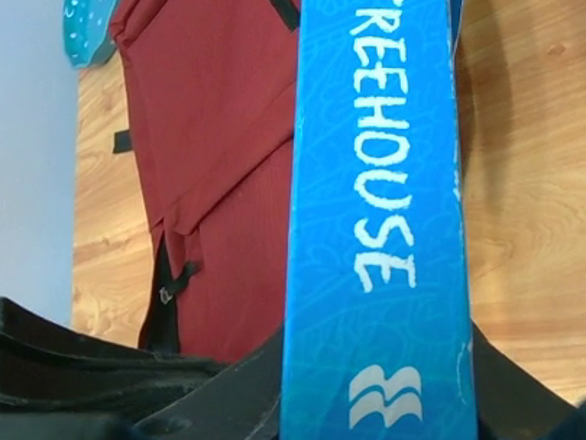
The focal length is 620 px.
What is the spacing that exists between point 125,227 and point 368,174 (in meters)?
0.664

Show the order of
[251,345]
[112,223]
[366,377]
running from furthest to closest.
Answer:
[112,223] > [251,345] > [366,377]

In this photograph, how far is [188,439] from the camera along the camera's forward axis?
72 millimetres

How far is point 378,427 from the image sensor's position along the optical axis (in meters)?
0.067

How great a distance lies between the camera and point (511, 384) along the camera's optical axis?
0.285 feet

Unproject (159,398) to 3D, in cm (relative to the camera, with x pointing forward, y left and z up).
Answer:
(33.0, 6.8, -9.3)

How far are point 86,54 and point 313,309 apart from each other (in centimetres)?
82.9

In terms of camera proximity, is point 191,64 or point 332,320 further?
point 191,64

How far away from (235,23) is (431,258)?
16.01 inches

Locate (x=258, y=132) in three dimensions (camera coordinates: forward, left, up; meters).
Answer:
(0.422, 0.021, 0.058)

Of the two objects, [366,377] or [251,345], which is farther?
[251,345]

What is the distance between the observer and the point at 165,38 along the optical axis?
54.3cm

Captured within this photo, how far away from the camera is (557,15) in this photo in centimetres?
29.9

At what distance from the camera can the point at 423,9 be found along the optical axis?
8.8 centimetres

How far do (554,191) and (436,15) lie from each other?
230 mm

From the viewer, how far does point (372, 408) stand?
0.220 feet

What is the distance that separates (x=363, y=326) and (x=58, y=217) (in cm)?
85.7

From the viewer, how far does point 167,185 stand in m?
0.529

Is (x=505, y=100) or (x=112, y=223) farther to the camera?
(x=112, y=223)

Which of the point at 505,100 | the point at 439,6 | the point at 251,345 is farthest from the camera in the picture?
the point at 251,345

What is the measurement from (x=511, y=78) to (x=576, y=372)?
154 millimetres

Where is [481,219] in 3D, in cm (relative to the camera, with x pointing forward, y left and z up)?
(32.4, -10.2, 0.0)

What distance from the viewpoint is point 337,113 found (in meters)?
0.082
